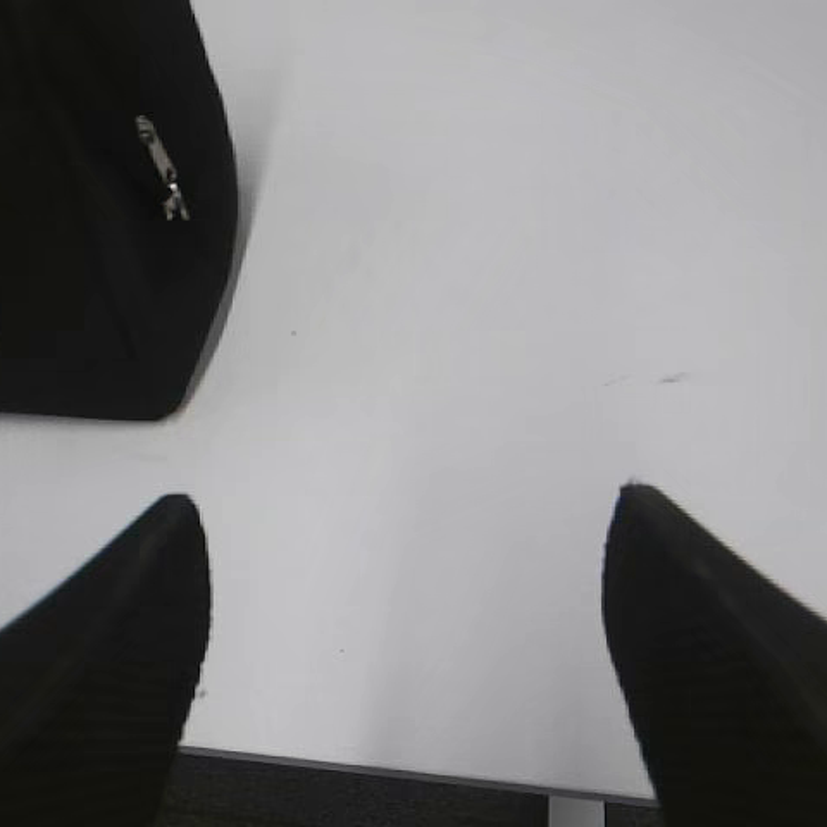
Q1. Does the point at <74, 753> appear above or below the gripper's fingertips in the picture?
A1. Below

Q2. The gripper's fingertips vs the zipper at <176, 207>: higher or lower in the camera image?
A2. Lower

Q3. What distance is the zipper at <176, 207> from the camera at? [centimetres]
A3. 34.5 centimeters

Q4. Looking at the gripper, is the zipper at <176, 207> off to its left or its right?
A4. Left

